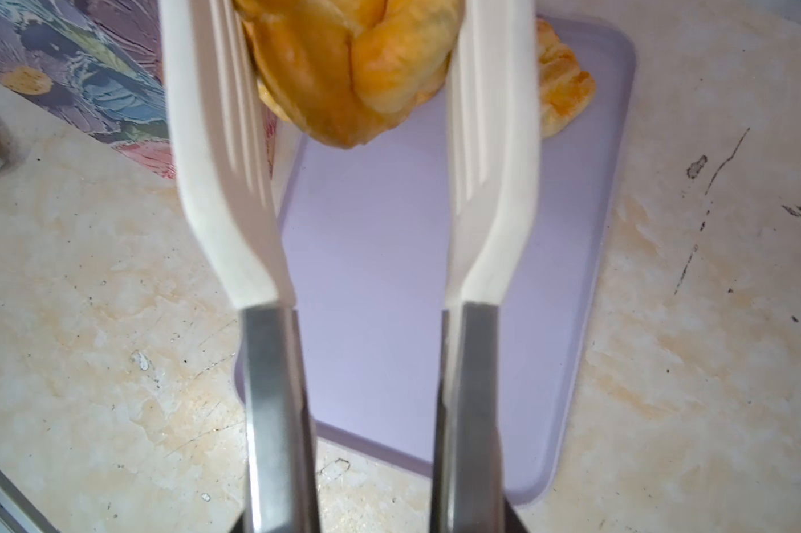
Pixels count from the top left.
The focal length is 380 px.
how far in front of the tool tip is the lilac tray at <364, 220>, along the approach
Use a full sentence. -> For the fingertips to be even with the lilac tray at <364, 220>, the arm must advance 25.7cm.
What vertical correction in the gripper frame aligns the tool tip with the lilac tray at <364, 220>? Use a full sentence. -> The TCP, moving up or down in the end effector's frame to center on the lilac tray at <364, 220>, needs to go 3.7cm down.
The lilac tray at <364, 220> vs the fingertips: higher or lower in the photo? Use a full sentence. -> The lilac tray at <364, 220> is higher in the photo.
